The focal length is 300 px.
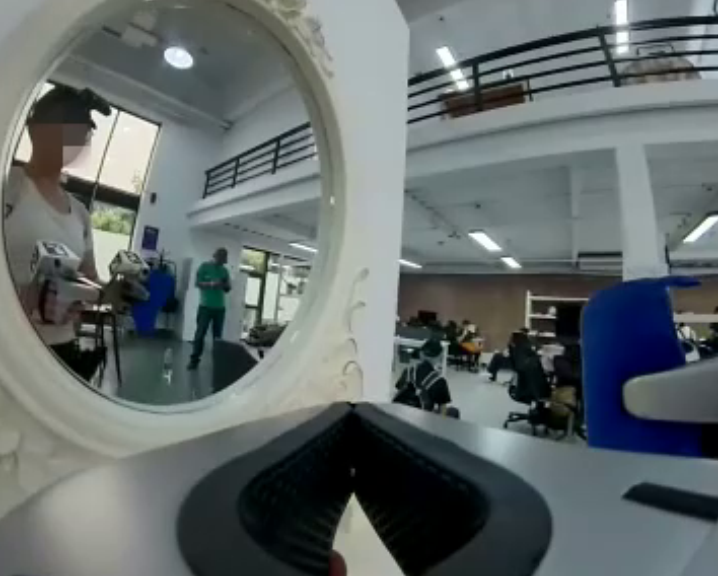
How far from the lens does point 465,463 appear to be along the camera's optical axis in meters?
0.07

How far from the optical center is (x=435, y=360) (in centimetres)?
255.7

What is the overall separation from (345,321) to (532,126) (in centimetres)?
251.3

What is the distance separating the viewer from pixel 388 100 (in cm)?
68.3

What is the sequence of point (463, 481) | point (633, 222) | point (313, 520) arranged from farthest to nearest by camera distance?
1. point (633, 222)
2. point (313, 520)
3. point (463, 481)

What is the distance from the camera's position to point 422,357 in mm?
2584

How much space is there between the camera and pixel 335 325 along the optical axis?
19.87 inches

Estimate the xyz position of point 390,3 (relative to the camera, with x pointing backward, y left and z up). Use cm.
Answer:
(-70.9, -10.6, 87.5)

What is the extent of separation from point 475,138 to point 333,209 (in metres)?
2.52

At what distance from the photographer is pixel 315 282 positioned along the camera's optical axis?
0.50 metres

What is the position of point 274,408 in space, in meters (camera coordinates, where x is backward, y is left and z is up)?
(-0.420, 0.119, -0.175)

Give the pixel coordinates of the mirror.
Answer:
(173, 216)

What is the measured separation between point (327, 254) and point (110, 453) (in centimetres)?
40.5

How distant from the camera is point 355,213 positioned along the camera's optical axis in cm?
53.1

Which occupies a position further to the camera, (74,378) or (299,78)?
(299,78)

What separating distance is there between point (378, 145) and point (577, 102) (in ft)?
7.54

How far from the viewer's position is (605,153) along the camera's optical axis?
5.952ft

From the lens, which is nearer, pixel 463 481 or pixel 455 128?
pixel 463 481
